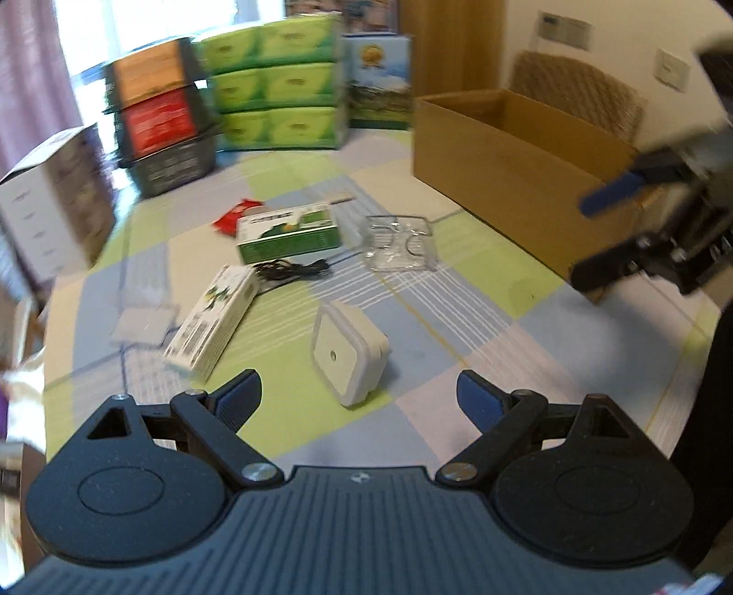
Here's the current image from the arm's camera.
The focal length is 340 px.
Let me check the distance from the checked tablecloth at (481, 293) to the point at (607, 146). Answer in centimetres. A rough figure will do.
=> ~33 centimeters.
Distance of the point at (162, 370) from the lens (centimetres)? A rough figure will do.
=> ~28 centimeters.
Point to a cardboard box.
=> (518, 151)
